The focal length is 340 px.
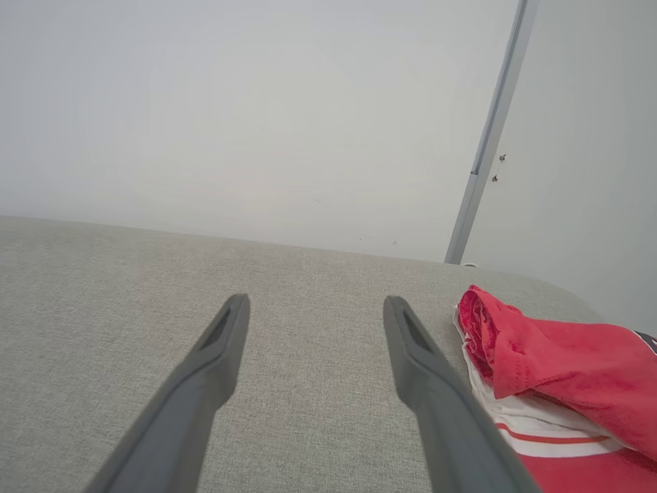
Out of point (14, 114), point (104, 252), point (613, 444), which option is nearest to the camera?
point (613, 444)

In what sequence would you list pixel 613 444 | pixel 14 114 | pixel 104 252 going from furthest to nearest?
pixel 14 114
pixel 104 252
pixel 613 444

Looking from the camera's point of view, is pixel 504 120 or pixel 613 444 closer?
pixel 613 444

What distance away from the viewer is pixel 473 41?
531mm

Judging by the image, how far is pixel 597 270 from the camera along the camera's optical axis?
0.75 m

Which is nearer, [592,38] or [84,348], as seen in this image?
[84,348]

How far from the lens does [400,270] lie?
17.27 inches

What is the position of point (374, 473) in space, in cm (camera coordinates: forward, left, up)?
(20.6, -2.8, -13.8)

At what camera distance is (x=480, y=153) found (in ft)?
2.08

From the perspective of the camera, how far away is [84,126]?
563 millimetres

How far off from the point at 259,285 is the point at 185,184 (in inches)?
13.89

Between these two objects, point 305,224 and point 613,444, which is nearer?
point 613,444

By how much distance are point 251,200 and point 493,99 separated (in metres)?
0.46

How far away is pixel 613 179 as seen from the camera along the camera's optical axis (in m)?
0.67

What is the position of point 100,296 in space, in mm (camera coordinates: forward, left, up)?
(314, 220, -48)

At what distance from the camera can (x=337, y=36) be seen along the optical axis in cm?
52.1

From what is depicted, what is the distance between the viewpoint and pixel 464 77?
55.6 centimetres

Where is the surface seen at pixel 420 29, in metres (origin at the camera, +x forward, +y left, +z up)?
(0.518, -0.141, 0.333)

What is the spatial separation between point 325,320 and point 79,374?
0.657ft

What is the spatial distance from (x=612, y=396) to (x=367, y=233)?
1.558ft

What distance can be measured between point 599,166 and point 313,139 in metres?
0.55

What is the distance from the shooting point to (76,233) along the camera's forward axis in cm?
44.3

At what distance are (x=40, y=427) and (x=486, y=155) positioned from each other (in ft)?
2.29
